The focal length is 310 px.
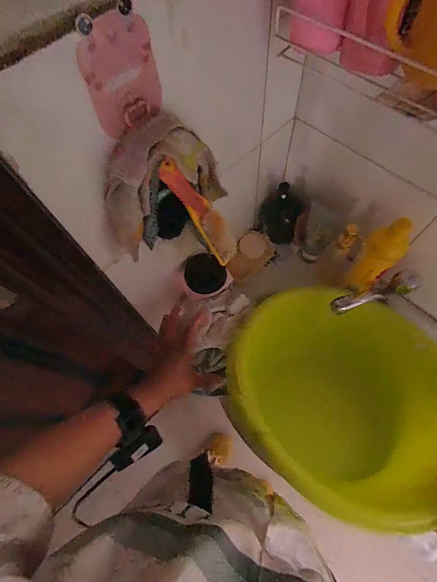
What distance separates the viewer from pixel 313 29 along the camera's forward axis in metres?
0.32

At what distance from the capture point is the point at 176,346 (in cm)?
51.5

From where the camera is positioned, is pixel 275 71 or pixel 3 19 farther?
pixel 275 71

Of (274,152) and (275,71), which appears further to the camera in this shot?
(274,152)

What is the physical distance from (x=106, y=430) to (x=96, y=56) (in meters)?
0.41

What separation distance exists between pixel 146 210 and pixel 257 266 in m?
0.36

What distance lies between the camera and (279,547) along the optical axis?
1.014ft

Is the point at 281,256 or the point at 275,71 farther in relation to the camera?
the point at 281,256

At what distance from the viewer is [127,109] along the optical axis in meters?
0.29

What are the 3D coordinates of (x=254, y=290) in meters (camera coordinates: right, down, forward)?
(0.081, -0.001, 0.704)

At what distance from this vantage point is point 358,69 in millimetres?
320

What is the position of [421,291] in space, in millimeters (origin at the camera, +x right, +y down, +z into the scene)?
(384, 0, 587)

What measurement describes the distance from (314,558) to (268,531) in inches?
2.58

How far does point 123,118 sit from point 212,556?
377mm

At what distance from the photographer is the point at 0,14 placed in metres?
0.19

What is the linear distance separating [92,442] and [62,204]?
0.958ft

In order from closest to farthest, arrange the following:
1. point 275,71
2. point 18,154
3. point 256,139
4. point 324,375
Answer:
point 18,154 → point 275,71 → point 256,139 → point 324,375

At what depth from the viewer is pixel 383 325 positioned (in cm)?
59.9

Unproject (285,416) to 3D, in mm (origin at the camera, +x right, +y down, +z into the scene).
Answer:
(151, 282, 697)

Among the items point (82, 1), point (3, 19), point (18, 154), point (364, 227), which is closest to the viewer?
point (3, 19)

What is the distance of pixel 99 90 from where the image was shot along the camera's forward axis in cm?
26.1

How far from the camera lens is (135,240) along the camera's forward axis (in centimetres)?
37.9

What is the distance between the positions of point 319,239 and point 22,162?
0.51 m
